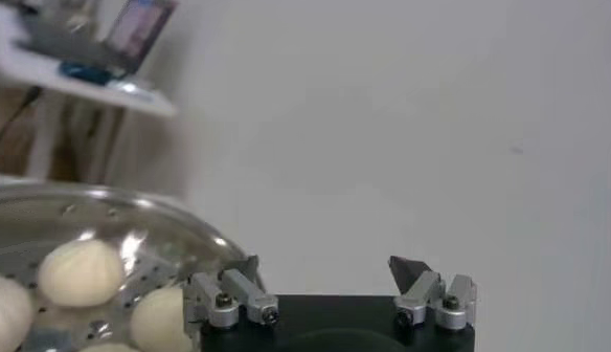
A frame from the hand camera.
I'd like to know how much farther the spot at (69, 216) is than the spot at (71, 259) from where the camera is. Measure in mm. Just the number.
64

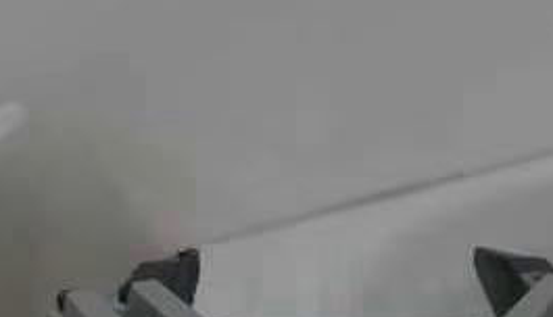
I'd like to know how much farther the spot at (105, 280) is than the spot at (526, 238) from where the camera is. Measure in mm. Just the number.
205

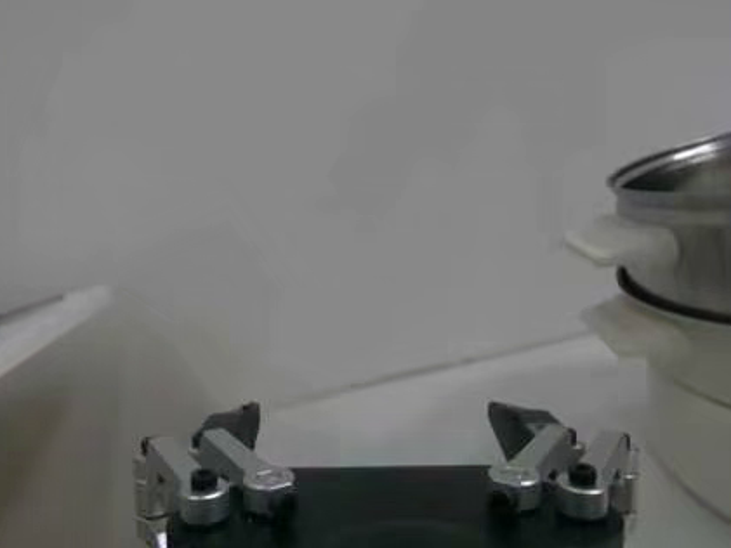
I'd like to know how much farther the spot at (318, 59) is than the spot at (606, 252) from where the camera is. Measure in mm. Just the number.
282

